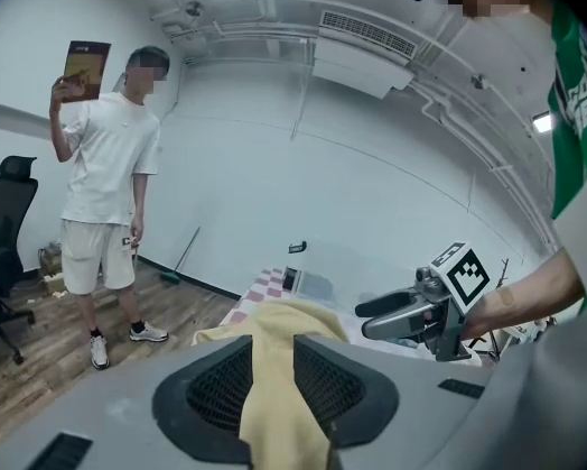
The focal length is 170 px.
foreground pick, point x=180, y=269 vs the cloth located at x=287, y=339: The cloth located at x=287, y=339.
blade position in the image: No blade in this image.
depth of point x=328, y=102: 181 centimeters.
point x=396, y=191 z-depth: 187 centimeters.
